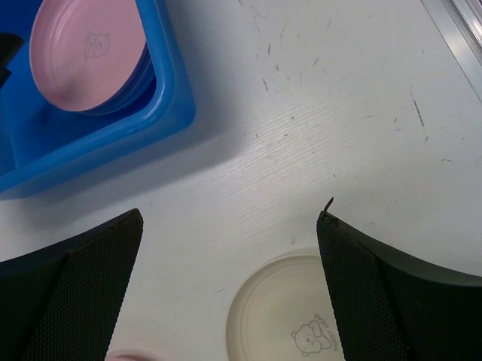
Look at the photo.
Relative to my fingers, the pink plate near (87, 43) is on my left.
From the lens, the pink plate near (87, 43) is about 16.3 inches away.
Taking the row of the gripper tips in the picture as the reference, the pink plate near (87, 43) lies above it.
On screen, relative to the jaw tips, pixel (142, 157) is higher.
